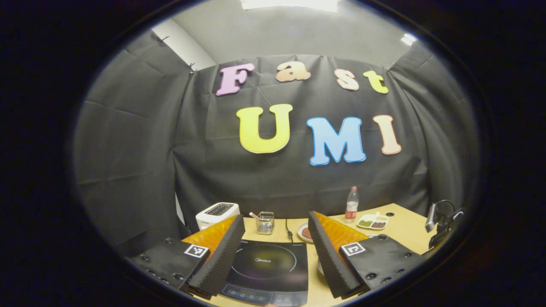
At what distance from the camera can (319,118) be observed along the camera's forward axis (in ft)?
2.60

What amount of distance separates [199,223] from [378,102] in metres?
1.39

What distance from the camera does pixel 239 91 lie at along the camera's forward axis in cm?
88.7

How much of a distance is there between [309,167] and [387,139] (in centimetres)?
61.6

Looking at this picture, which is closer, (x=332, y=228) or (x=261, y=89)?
(x=332, y=228)

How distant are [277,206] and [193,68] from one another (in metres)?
1.79

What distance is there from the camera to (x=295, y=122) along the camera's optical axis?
0.81 m

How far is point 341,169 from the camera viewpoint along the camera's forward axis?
737 millimetres

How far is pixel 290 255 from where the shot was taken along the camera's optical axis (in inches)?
13.18

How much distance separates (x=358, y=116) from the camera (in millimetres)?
756

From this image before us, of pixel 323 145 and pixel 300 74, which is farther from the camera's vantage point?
pixel 300 74

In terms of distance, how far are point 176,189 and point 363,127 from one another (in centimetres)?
140.9

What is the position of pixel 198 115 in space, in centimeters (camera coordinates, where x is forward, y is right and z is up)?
(87.6, -56.0, 34.2)

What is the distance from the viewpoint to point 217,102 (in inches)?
34.85

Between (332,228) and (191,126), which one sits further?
(191,126)

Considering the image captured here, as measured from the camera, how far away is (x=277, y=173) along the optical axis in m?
0.79

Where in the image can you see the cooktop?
(268,264)

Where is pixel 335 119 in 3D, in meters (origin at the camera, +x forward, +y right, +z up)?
(0.784, 0.402, 0.265)
